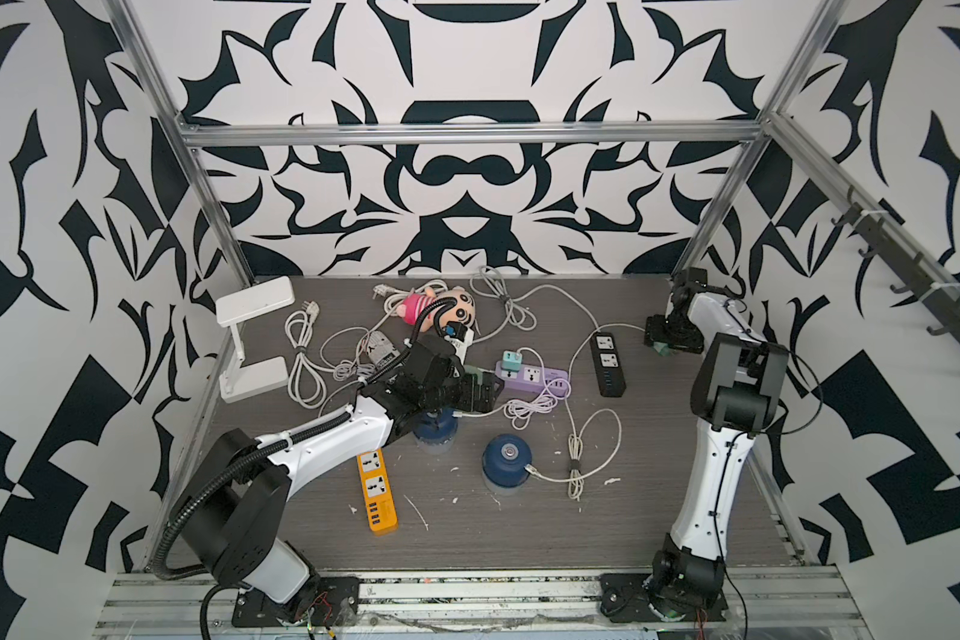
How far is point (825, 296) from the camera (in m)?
0.802
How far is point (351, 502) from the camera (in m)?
0.854
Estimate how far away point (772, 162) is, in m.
0.966
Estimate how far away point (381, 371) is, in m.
0.681
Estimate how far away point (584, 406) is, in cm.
98.9
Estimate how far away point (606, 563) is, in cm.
79.4
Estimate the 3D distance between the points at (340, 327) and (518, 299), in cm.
44.2
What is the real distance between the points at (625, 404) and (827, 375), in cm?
34.8
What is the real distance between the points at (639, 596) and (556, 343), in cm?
53.0
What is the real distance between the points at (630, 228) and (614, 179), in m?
0.153
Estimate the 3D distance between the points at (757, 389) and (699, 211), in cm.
62.5
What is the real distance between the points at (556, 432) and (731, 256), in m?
0.589
